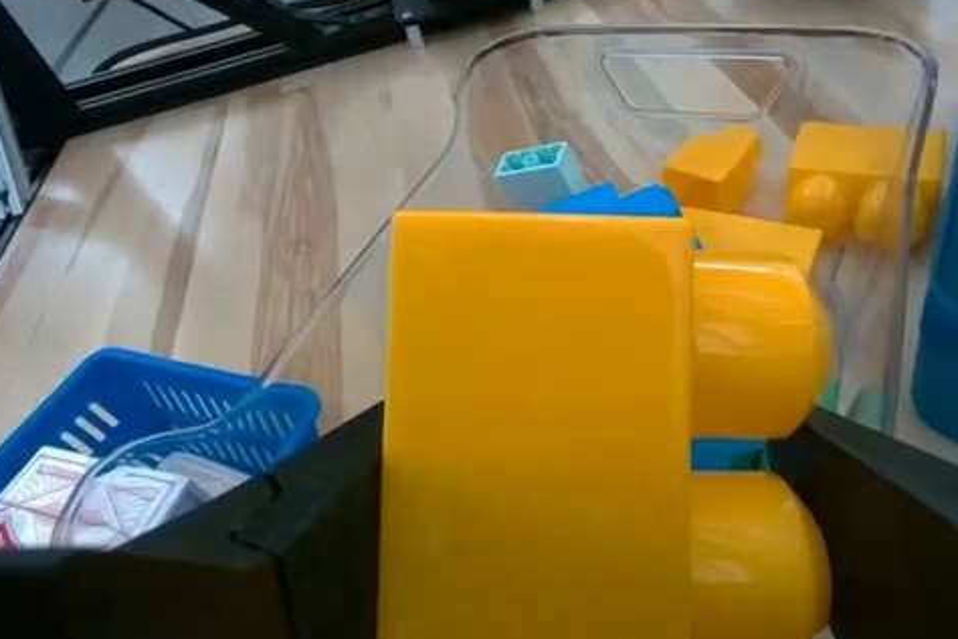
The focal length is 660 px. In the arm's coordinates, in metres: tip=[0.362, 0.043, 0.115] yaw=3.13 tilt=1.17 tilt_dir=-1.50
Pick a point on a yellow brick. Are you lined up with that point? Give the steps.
Yellow brick: at (587, 427)
Going straight down, the gripper lands at: (601, 421)
Offset right in the picture: about 0.001 m
Offset up in the picture: about -0.021 m
Picture right, in the arm's axes = (cos(yaw), sin(yaw)) = (cos(3.13), sin(3.13)) = (-1.000, 0.012)
Picture up, in the arm's axes = (-sin(yaw), cos(yaw)) = (-0.012, -1.000)
Move = offset right * picture right + offset up * picture up = 0.001 * (-1.000, 0.012) + (-0.021) * (-0.012, -1.000) = (-0.001, 0.021) m
Target = tip + move = (0.362, 0.043) + (-0.001, 0.021) = (0.361, 0.064) m
Distance to move = sqrt((-0.001)^2 + 0.021^2) = 0.021 m
Lined up (within 0.02 m)? 0.021 >= 0.02, so no
